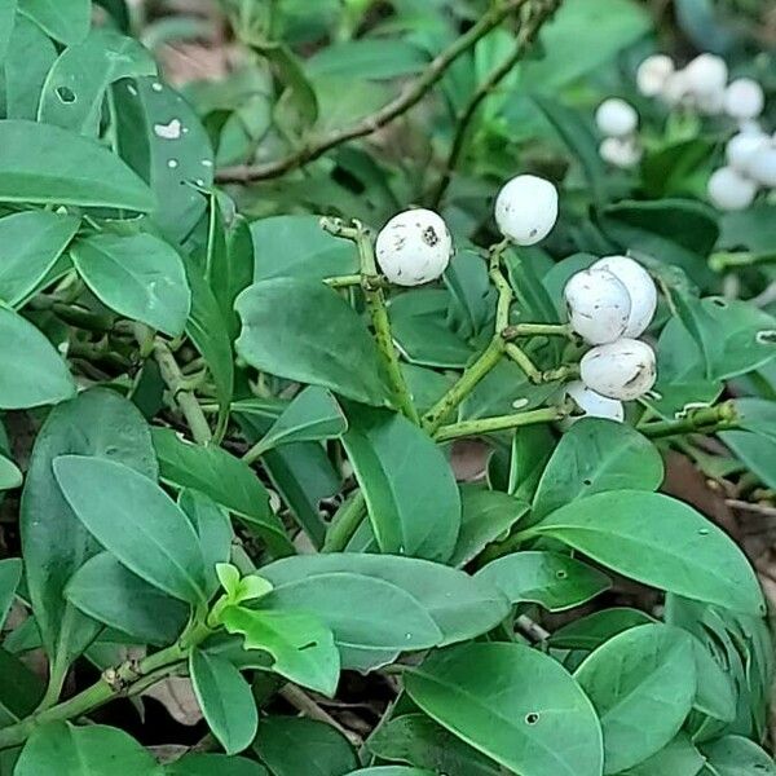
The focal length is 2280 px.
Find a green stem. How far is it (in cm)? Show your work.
Location: (498, 423)
Endpoints: (435, 435), (567, 411)
Size in the image = sqrt((567 - 435)**2 + (435 - 411)**2) = 134 px
Physical size ~ 1.4 cm
Distance from the camera = focal length * physical size / size in the image = 2280 * 1.4 / 134 = 23.8 cm
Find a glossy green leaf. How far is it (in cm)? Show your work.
Location: (58, 520)
Endpoints: (56, 678), (97, 388)
Size in the image = sqrt((97 - 56)**2 + (678 - 388)**2) = 293 px
Physical size ~ 2.8 cm
Distance from the camera = focal length * physical size / size in the image = 2280 * 2.8 / 293 = 21.8 cm
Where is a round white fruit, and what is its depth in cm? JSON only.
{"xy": [634, 290], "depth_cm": 23.4}
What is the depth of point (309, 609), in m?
0.207
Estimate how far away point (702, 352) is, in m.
0.276
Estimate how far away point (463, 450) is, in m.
0.302
